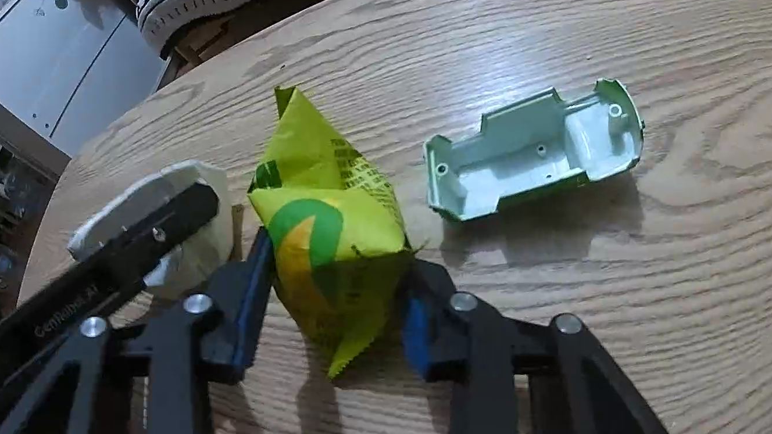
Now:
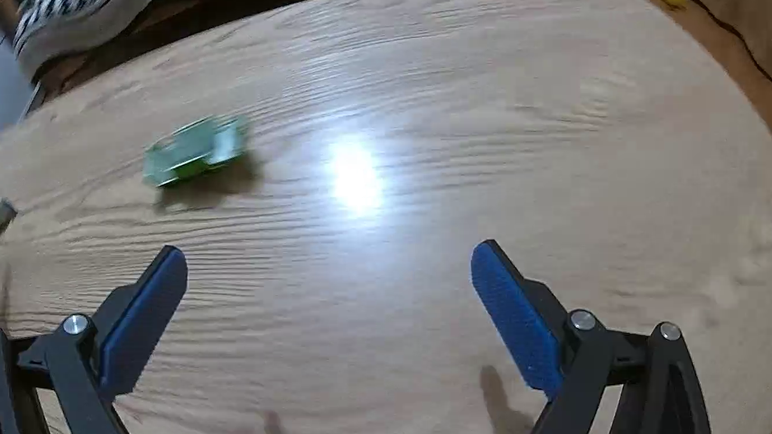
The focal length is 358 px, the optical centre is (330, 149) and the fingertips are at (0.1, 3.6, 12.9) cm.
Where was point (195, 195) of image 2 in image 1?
[517, 235]
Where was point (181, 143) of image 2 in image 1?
[487, 137]
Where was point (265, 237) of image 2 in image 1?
[673, 314]
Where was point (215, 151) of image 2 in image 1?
[585, 151]
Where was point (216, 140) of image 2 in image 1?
[571, 128]
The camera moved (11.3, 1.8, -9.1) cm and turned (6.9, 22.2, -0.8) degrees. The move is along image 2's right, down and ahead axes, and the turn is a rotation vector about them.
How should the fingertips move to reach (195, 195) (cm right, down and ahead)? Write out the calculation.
Match in image 1: (517, 235)
Lens distortion: too large to triangulate
Depth by eye ≈ 22.4 cm
Right of the camera ≈ -9.0 cm
Down from the camera ≈ 3.1 cm
Offset = (right, down, depth) - fingertips = (-9.0, 3.1, 22.4) - (0.1, 3.6, 12.9) = (-9.1, -0.5, 9.5) cm
Between the fingers? no
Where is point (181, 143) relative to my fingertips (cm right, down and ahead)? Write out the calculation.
Match in image 1: (487, 137)
Lens distortion: too large to triangulate
Depth by eye ≈ 22.4 cm
Right of the camera ≈ -9.9 cm
Down from the camera ≈ -0.4 cm
Offset = (right, down, depth) - fingertips = (-9.9, -0.4, 22.4) - (0.1, 3.6, 12.9) = (-10.0, -4.0, 9.5) cm
Between the fingers? no
